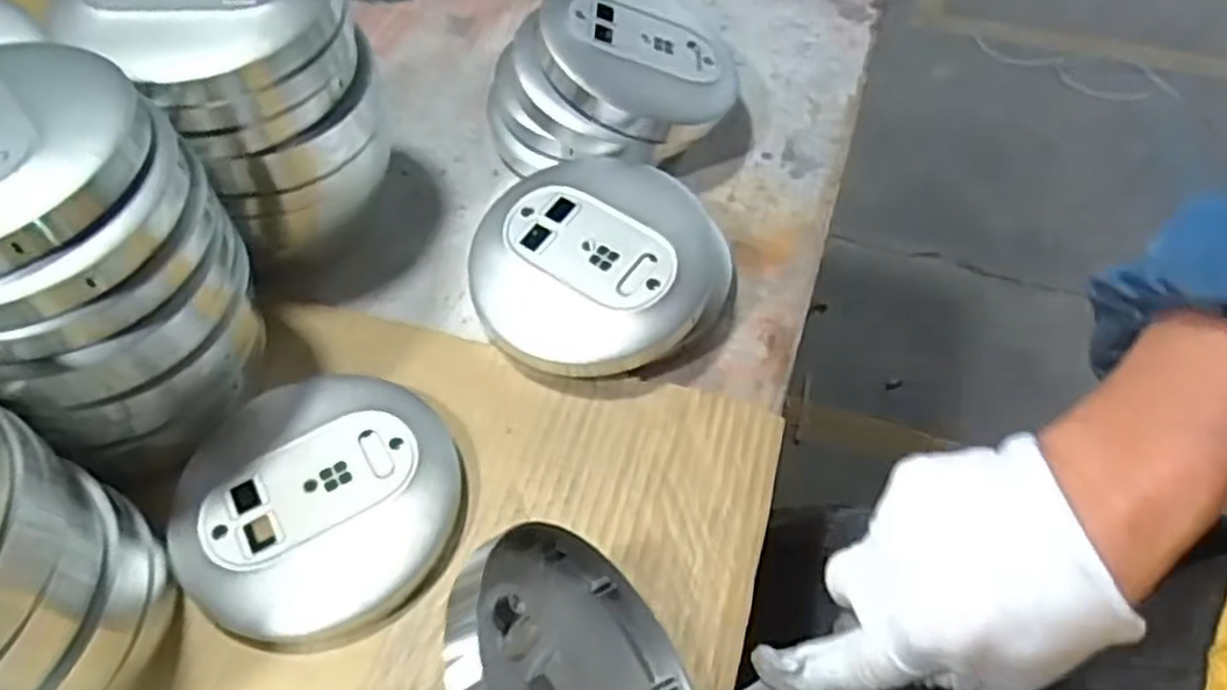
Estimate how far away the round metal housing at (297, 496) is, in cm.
40.0
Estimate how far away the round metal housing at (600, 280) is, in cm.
46.6
